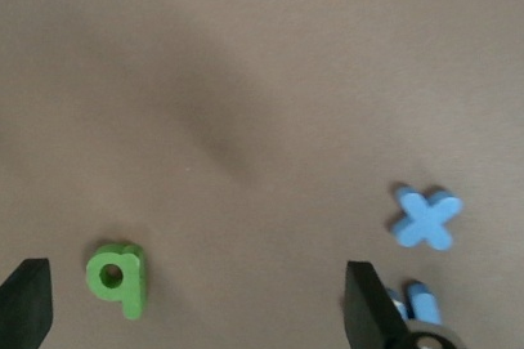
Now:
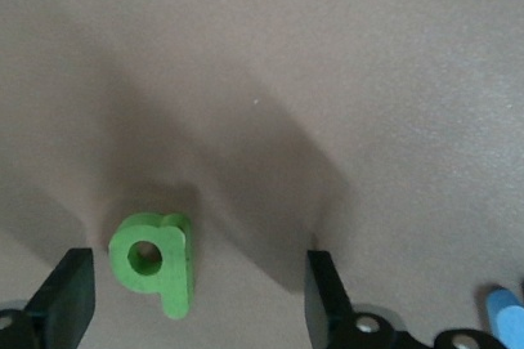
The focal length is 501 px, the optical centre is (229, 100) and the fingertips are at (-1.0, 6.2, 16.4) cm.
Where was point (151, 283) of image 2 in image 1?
[115, 294]
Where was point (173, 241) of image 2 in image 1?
[130, 264]
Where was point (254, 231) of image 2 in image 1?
[189, 257]
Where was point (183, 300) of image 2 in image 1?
[137, 306]
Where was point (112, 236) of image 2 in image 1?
[89, 260]
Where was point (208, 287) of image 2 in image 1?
[156, 297]
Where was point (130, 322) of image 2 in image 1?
[100, 324]
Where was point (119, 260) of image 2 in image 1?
[93, 277]
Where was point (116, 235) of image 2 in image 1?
[92, 259]
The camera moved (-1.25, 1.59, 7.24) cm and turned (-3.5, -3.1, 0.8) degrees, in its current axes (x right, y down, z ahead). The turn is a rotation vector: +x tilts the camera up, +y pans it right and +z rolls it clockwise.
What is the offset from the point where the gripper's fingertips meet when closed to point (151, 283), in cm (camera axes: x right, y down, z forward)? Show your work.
Match in image 1: (115, 294)
Lens distortion: small
With the camera's turn undone = (115, 294) rotated by (3.5, 3.1, -0.8) degrees = (148, 259)
Shift in y = 259 - 283 = -24 px
Pixels from centre = 259 - 100 = 159 px
Depth = (focal length * move down - pixels from centre * move ahead) / shift = (501 * 1.59 - 159 * 7.24) / (-24) = (796.59 - 1151.16) / (-24) = -354.57 / (-24) = 14.8 cm
Right of the camera = (x - centre x) * depth / focal length = (151 - 229) * 14.8 / 501 = -2.3 cm
Down from the camera = (y - centre y) * depth / focal length = (283 - 100) * 14.8 / 501 = 5.4 cm
Offset = (right, down, depth) - fingertips = (-2.3, 5.4, 14.8) - (-1.0, 6.2, 16.4) = (-1.3, -0.8, -1.6) cm
Between the fingers? yes
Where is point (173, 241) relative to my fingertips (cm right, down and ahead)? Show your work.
Match in image 1: (130, 264)
Lens distortion: small, but the point shifts too little to triangulate reliably
Estimated depth: about 14.7 cm
Right of the camera = (x - centre x) * depth / focal length = (173 - 229) * 14.7 / 501 = -1.6 cm
Down from the camera = (y - centre y) * depth / focal length = (241 - 100) * 14.7 / 501 = 4.1 cm
Offset = (right, down, depth) - fingertips = (-1.6, 4.1, 14.7) - (-1.0, 6.2, 16.4) = (-0.6, -2.1, -1.7) cm
Between the fingers? no
